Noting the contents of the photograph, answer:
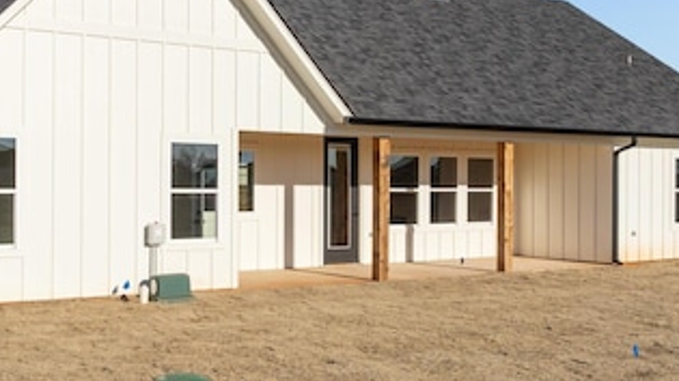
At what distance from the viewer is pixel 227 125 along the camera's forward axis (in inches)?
599

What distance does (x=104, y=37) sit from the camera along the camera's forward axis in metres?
13.9

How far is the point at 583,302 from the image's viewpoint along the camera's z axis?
15.0m

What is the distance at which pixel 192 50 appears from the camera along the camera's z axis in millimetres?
14757

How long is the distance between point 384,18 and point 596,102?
4.80 meters

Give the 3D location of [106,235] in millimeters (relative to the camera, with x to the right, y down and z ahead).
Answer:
(-3331, 648, 13976)

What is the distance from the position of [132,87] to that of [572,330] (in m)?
6.90

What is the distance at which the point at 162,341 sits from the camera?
11128 mm

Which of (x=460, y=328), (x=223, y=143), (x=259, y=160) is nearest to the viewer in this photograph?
(x=460, y=328)

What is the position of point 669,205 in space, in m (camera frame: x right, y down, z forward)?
(7.02, 0.30, 21.63)

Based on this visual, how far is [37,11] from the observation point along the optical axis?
13.2 metres

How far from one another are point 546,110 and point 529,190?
2.64 m

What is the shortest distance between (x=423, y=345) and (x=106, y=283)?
16.9 feet

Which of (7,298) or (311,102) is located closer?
(7,298)

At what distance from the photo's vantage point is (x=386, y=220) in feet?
55.3

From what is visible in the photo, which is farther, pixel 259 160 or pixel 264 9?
pixel 259 160

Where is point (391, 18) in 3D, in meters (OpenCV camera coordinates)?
(1.09, -3.66, 20.86)

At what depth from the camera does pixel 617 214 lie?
67.2 feet

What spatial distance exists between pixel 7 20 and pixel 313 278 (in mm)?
6841

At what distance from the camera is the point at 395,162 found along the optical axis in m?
19.7

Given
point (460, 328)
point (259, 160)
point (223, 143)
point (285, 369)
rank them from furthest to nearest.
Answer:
1. point (259, 160)
2. point (223, 143)
3. point (460, 328)
4. point (285, 369)

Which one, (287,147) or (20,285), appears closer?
(20,285)

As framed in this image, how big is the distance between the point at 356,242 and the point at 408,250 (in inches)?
54.7
